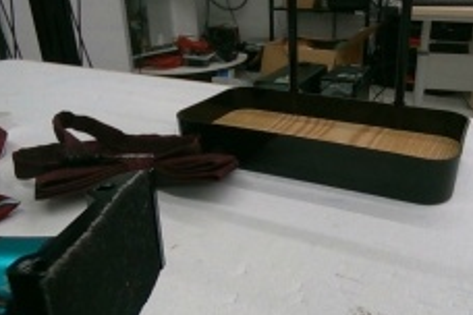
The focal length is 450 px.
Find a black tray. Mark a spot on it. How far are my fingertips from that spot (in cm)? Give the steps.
Where the fingertips would meet: at (334, 199), depth ≈ 11.2 cm
Black tray: at (409, 179), depth ≈ 26.3 cm
Ahead = object depth − fingertip depth = 26.3 − 11.2 = 15.1 cm
Right of the fingertips ≈ 5.6 cm
Down from the fingertips ≈ -0.3 cm
Distance = √(ahead² + right² + down²) = √(15.1² + 5.6² + (-0.3)²) = 16.1 cm
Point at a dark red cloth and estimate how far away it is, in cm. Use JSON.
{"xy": [71, 164], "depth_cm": 27.7}
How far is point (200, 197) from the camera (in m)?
0.274
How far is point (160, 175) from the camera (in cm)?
27.2
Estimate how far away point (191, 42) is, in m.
2.886
